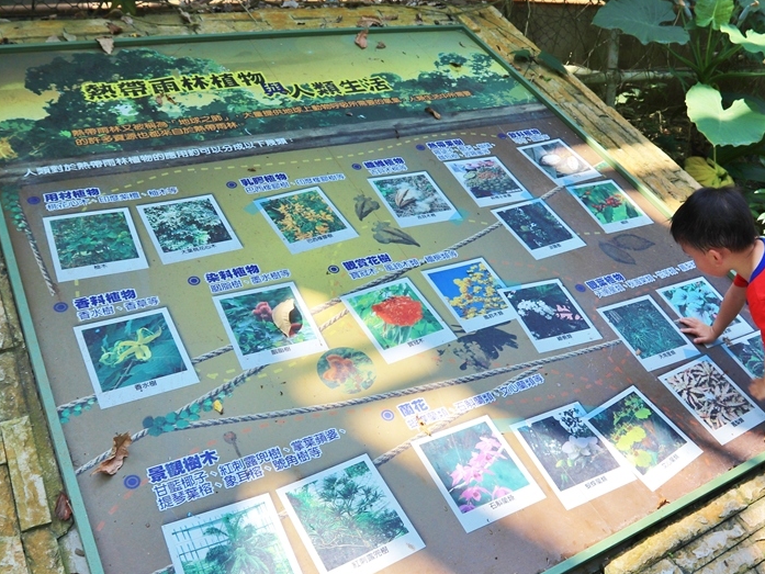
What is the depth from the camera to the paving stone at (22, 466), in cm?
171.4
